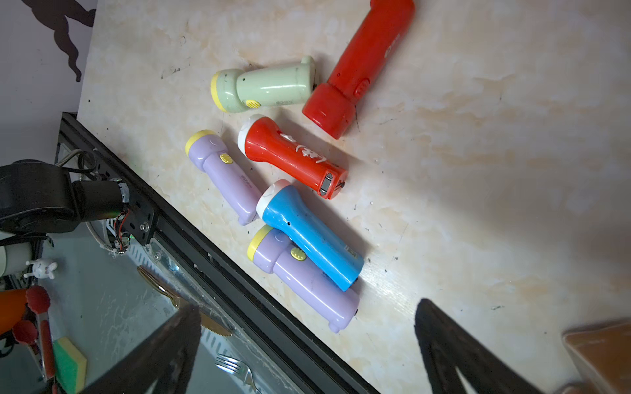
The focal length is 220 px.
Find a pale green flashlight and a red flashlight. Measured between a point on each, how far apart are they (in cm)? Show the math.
Pale green flashlight: pixel (281, 85), depth: about 22.6 cm
Red flashlight: pixel (264, 142), depth: about 22.7 cm
Gap across the image: about 5.7 cm
Depth gap = 22.7 - 22.6 = 0.1 cm
Distance = sqrt(gap across the image^2 + depth gap^2) = sqrt(5.7^2 + 0.1^2) = 5.7 cm
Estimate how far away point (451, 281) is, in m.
0.196
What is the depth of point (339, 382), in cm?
24.0
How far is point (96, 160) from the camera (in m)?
0.432
